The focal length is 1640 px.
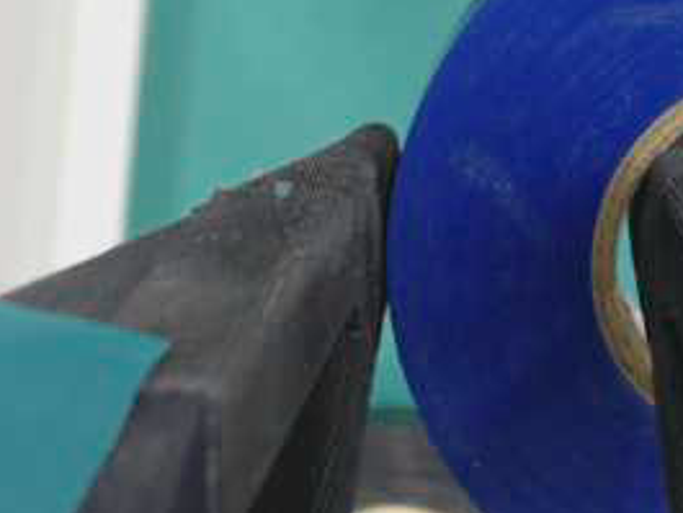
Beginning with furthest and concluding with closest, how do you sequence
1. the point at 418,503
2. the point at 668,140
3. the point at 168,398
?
the point at 418,503 > the point at 668,140 > the point at 168,398

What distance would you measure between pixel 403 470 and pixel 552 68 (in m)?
0.20

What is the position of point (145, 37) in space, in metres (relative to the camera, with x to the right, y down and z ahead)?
(-0.039, -0.044, 0.332)

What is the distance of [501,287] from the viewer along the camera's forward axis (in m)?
0.14

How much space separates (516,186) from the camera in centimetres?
13.7

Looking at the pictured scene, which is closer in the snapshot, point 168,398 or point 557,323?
point 168,398

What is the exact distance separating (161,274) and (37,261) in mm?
239

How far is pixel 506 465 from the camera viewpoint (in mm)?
145

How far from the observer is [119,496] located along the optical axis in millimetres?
76

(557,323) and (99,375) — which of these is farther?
(557,323)

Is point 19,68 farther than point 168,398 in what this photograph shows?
Yes

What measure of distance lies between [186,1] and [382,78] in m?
0.04

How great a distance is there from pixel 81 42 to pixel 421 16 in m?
0.07

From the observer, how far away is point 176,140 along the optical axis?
13.19 inches

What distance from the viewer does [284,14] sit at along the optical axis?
13.04 inches

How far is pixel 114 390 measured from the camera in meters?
0.08

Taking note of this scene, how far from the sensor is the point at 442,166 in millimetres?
138

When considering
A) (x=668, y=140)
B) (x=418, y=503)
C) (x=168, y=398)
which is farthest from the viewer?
(x=418, y=503)

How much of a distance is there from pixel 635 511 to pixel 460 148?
3.6cm

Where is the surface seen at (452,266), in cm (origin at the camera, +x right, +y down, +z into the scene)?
(0.9, 0.1, 14.0)

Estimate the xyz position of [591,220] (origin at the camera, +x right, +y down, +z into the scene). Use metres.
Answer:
(0.021, -0.003, 0.138)

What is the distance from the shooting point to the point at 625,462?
0.471 ft

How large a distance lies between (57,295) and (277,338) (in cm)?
1.9
